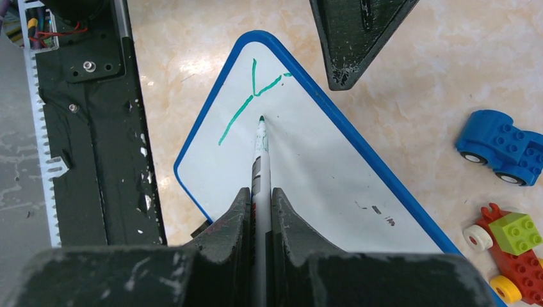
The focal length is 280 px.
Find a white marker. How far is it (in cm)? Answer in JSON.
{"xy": [260, 188], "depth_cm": 13.2}
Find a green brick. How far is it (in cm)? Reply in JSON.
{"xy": [513, 229], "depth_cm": 27.8}
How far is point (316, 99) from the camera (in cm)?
15.1
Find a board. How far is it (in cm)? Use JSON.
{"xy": [349, 197], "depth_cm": 16.9}
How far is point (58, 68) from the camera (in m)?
0.34
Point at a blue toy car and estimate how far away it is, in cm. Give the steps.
Position in the image: (504, 147)
Edges: (492, 168), (515, 127)
Apparent size = √((515 - 492)² + (168 - 127)²) = 47 px
True size ≈ 4.9 cm
Distance from the camera = focal length × true size / apparent size = 280 × 4.9 / 47 = 29.2 cm
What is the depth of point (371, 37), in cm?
13.0
